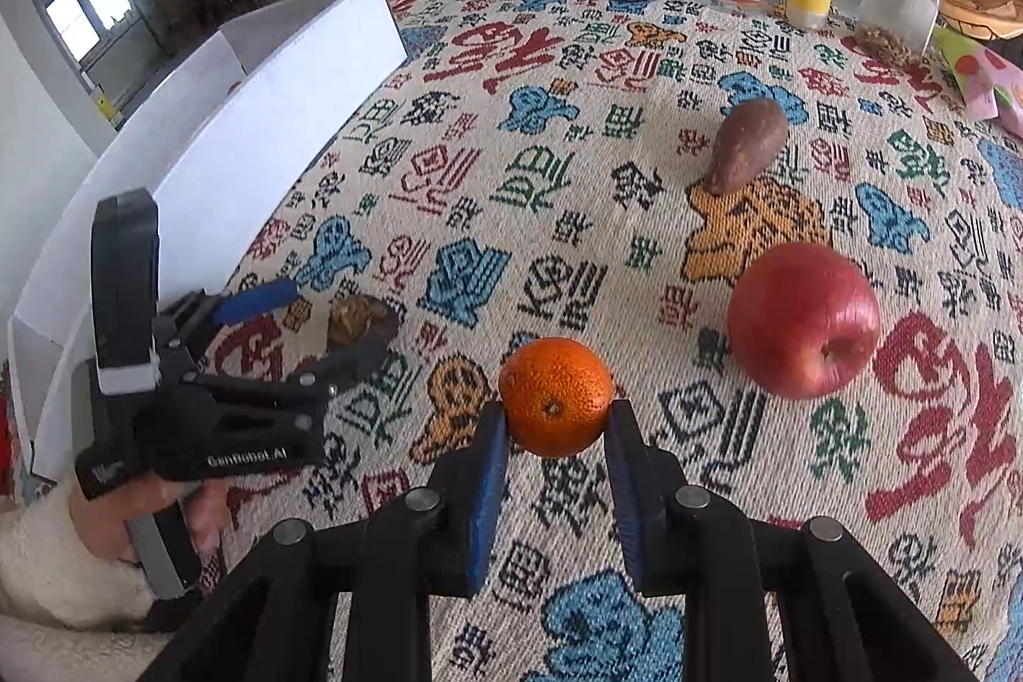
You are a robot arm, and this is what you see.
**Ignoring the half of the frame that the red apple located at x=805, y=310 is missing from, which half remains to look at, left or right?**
right

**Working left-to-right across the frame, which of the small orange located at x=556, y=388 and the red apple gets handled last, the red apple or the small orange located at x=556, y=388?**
the red apple

